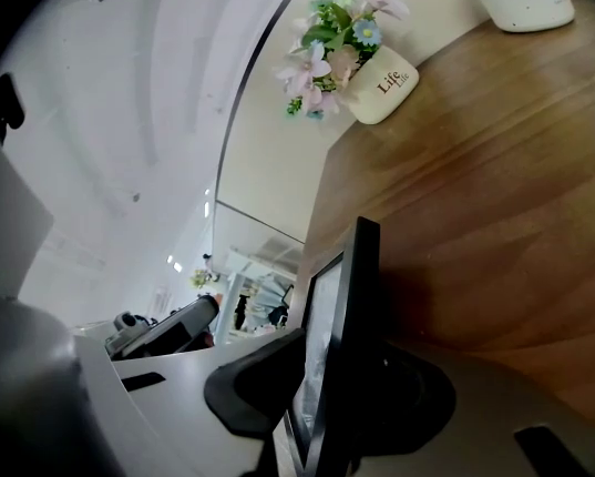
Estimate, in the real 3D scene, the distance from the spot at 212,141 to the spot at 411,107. 5.520 m.
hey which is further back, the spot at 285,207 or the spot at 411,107 The spot at 285,207.
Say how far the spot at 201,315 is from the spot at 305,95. 0.299 m.
